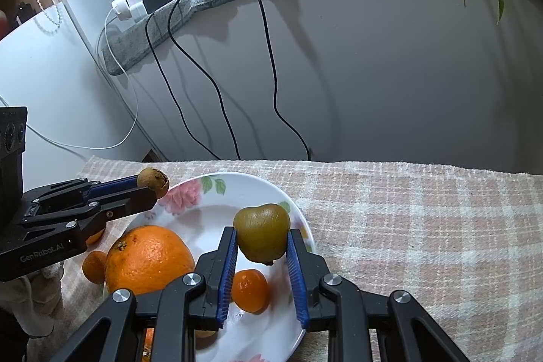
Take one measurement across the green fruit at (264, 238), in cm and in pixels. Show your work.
Physical size ≈ 3.2 cm
Edge pixels: (258, 206), (269, 264)
Size in pixels = √((269 - 258)² + (264 - 206)²) = 59 px
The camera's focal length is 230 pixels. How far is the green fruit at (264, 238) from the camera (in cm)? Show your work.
Distance = focal length · physical size / size in pixels = 230 · 3.2 / 59 = 12.5 cm
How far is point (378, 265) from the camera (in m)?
0.14
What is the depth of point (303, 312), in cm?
6.9
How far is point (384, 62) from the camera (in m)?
0.27
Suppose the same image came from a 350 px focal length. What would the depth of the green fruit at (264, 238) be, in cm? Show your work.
Distance = focal length · physical size / size in pixels = 350 · 3.2 / 59 = 19.0 cm
